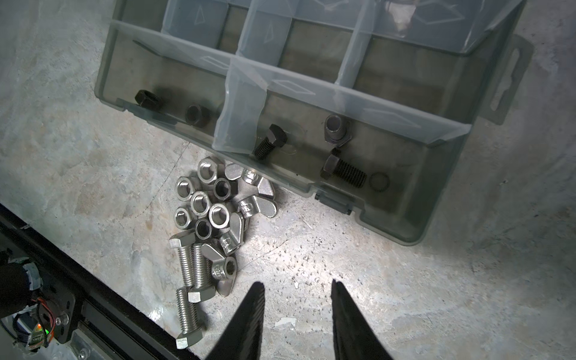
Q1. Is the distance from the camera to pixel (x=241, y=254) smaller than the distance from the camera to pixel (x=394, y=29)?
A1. No.

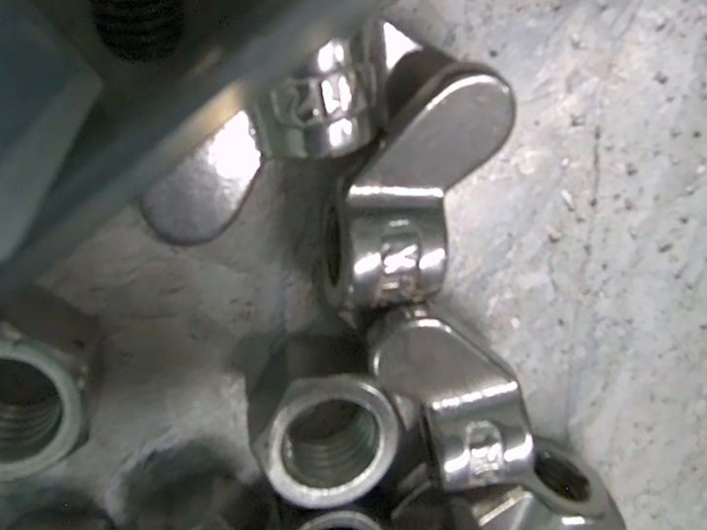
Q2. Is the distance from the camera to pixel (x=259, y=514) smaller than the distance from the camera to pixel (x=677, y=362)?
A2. Yes.

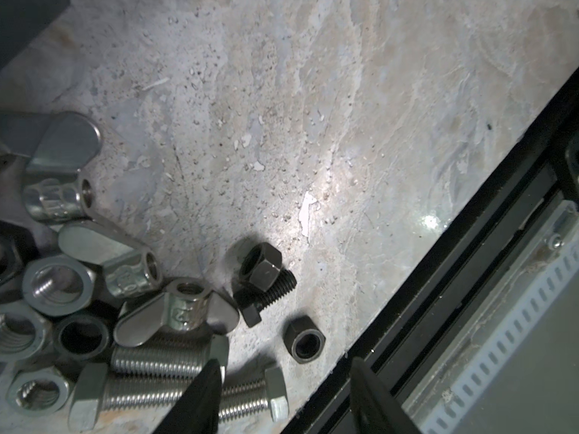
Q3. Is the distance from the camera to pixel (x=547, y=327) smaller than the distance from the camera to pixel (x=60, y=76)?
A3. No.

